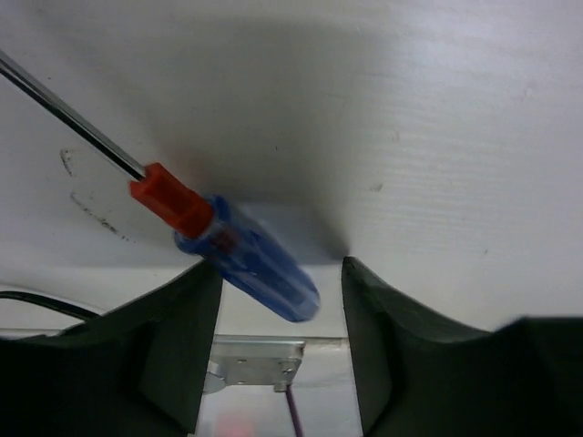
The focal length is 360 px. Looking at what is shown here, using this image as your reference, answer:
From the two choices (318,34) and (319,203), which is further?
(319,203)

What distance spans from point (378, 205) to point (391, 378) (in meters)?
0.067

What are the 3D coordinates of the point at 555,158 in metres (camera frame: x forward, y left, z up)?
(0.110, -0.081, 0.020)

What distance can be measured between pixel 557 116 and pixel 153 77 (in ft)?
0.351

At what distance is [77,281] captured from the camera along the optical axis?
0.171 metres

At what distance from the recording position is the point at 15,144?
0.334 ft

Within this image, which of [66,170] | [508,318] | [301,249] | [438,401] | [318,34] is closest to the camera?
[438,401]

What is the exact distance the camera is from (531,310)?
198mm

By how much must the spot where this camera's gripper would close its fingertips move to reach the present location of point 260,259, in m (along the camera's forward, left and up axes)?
(-0.023, 0.006, 0.004)

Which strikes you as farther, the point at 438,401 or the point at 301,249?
the point at 301,249

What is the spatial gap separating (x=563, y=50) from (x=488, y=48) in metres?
0.018

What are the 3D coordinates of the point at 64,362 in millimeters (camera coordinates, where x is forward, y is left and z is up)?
(49, 32, -20)

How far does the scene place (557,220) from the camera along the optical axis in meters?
0.136

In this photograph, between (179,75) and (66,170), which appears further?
(66,170)

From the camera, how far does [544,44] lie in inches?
3.17

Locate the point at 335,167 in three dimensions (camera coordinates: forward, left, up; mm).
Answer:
(112, -13, 17)

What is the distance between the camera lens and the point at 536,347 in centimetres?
3.4

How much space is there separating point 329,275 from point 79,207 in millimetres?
107

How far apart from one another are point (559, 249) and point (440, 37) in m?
0.123

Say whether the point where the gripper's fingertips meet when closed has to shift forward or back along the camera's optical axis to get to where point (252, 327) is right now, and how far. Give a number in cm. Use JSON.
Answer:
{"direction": "forward", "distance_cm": 7.2}

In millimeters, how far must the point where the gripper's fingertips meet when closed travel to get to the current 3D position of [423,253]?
62

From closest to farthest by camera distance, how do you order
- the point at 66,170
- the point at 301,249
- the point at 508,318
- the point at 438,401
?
the point at 438,401 → the point at 66,170 → the point at 301,249 → the point at 508,318

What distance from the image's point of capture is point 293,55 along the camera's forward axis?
3.23 inches

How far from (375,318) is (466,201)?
6.6 cm

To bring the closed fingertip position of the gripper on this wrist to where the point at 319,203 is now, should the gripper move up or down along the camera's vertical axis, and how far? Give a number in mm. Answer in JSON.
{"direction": "up", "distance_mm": 23}

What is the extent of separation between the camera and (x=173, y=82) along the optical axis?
87 millimetres

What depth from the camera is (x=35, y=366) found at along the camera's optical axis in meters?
0.047
